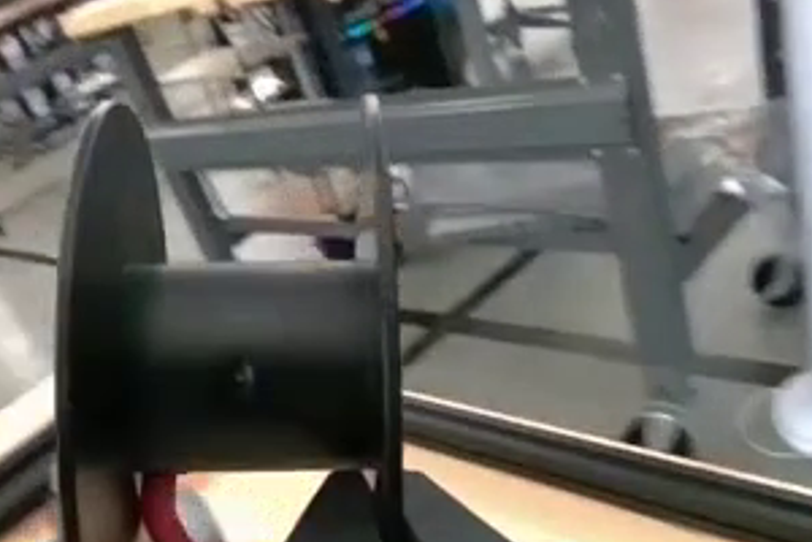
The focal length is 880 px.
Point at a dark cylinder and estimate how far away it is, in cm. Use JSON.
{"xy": [250, 375], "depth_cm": 11.9}
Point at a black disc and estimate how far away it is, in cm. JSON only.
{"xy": [112, 239], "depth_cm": 12.2}
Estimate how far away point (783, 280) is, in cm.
175.9
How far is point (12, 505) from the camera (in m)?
0.622
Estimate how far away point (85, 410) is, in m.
0.111
